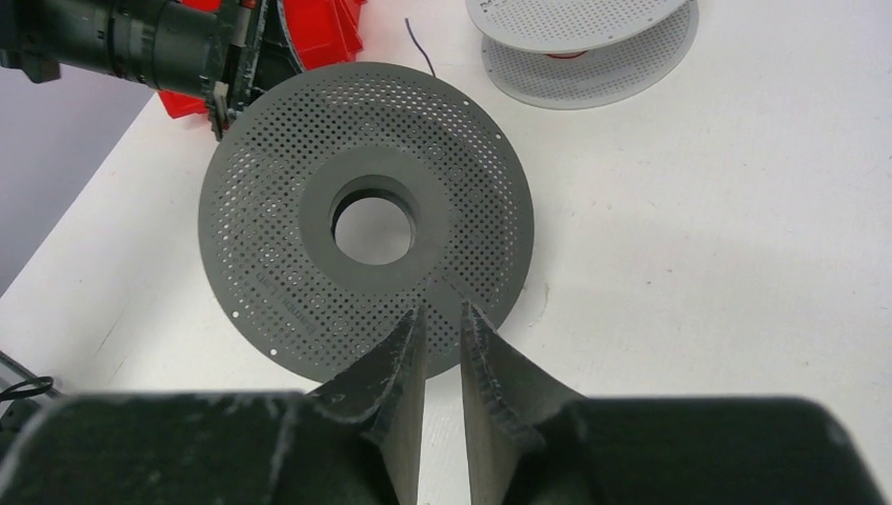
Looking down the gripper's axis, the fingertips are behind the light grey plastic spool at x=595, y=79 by 11.5 inches.
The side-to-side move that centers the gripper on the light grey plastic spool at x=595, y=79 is 5.2 inches right.
